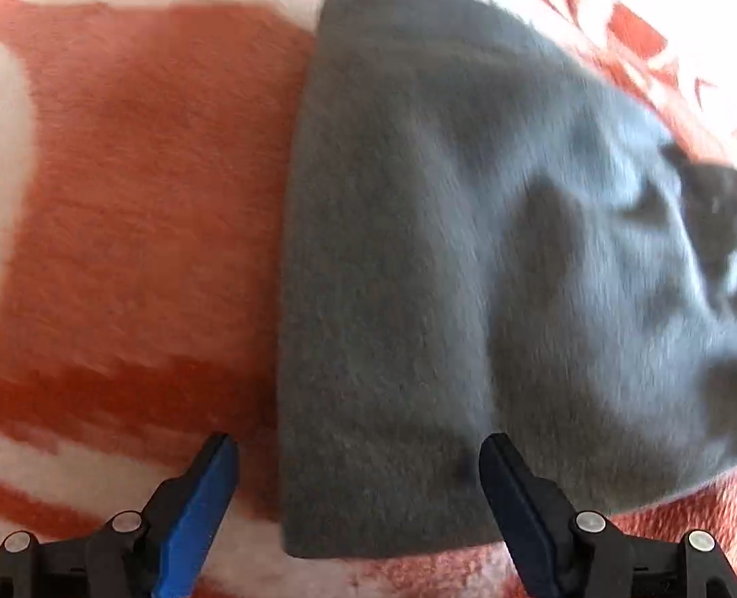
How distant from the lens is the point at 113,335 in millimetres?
124

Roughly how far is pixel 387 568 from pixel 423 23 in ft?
0.74

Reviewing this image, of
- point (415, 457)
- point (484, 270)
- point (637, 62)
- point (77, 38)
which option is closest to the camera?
point (415, 457)

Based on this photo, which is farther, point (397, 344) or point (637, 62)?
point (637, 62)

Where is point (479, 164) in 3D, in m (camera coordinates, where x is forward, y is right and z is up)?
(0.141, 0.040, 0.049)

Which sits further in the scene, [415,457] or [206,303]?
[206,303]

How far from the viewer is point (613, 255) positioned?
14.5 cm

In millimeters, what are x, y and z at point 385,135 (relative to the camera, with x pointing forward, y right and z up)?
(135, 6, 56)

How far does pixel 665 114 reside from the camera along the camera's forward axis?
33.2 centimetres

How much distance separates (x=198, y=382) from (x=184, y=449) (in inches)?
0.90

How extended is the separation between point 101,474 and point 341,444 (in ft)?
0.27

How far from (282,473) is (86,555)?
6.0 centimetres

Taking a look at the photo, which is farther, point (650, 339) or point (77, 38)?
point (77, 38)

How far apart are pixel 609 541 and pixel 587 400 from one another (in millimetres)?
73

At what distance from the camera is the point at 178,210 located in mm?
149

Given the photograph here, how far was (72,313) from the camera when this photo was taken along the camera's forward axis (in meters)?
0.12

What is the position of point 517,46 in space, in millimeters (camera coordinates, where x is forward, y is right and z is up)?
(164, 71, 122)

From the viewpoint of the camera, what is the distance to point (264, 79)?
186mm

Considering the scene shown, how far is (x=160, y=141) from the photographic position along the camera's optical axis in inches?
6.22

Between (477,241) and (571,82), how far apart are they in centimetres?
9.9

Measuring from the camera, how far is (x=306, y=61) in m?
0.20

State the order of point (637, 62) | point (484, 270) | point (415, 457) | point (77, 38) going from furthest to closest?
1. point (637, 62)
2. point (77, 38)
3. point (484, 270)
4. point (415, 457)

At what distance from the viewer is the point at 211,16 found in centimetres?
19.8
